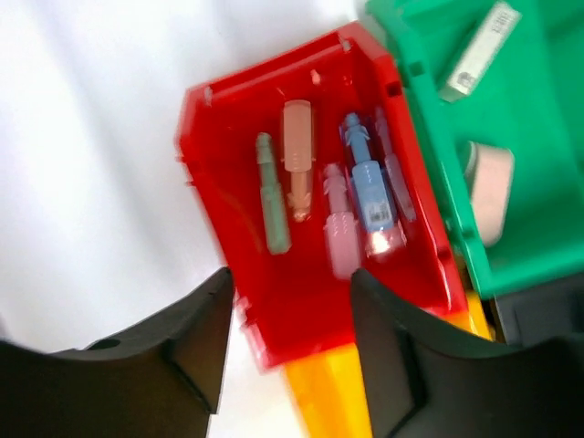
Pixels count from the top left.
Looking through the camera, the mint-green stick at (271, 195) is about 248 mm away.
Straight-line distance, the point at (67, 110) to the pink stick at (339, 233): 229 mm.
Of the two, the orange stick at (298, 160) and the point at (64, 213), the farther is the point at (64, 213).
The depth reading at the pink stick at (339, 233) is 254 mm.
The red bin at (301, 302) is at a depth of 252 mm.
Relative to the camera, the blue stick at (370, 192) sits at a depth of 246 mm.
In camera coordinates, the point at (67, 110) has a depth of 275 mm.
